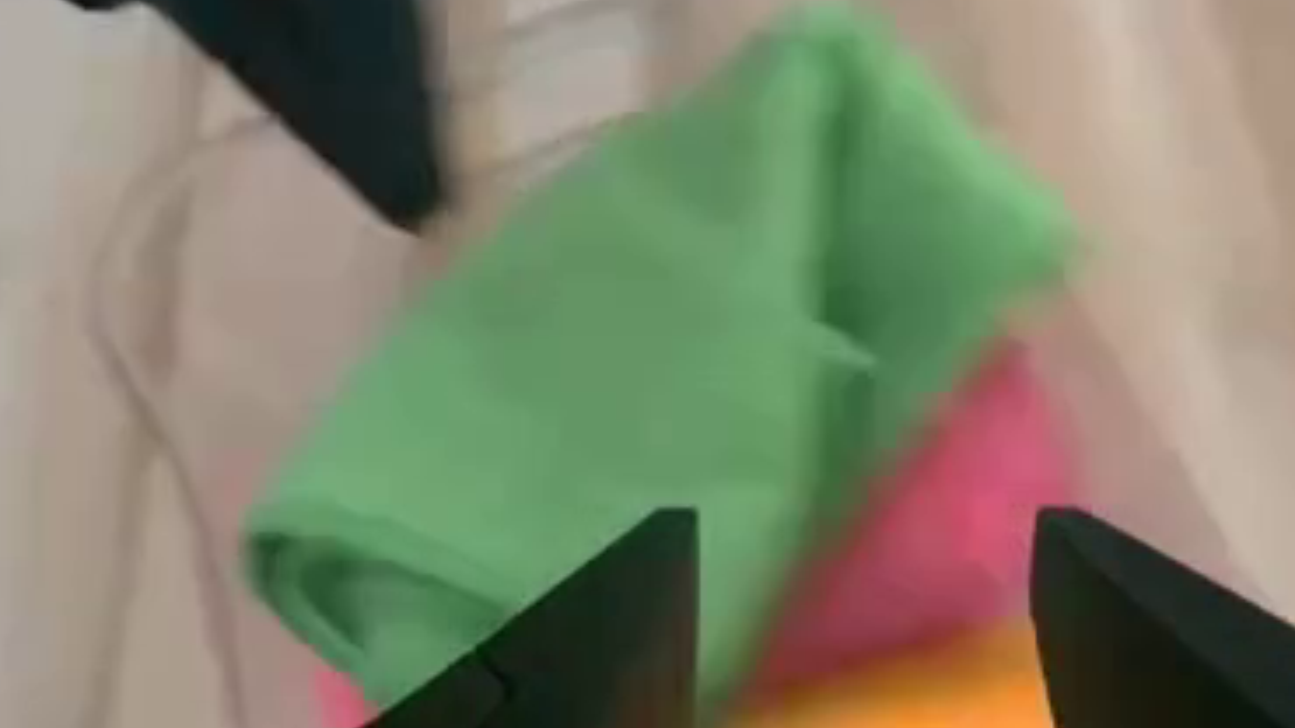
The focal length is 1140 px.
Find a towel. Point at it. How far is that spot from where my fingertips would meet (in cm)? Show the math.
Where the fingertips would meet: pixel (888, 551), depth ≈ 10.9 cm
Towel: pixel (694, 344), depth ≈ 19.5 cm
Forward = object depth − fingertip depth = 19.5 − 10.9 = 8.6 cm
Right of the fingertips ≈ -2.5 cm
Down from the fingertips ≈ -2.1 cm
Distance = √(forward² + right² + down²) = √(8.6² + (-2.5)² + (-2.1)²) = 9.2 cm
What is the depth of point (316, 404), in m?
0.314
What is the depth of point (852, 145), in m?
0.219
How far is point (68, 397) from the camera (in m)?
0.318
